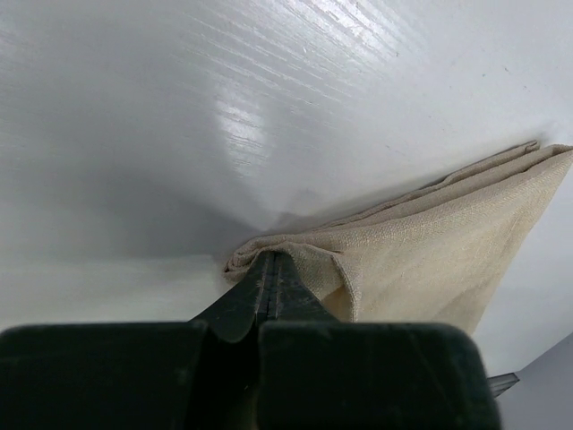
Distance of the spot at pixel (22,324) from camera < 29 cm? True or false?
True.
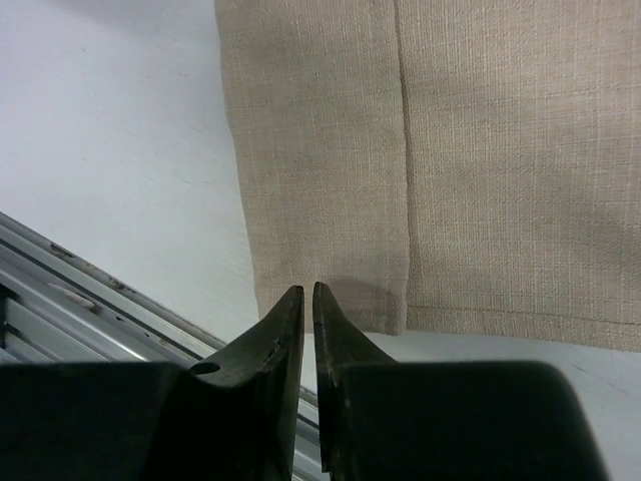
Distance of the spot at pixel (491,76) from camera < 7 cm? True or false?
False.
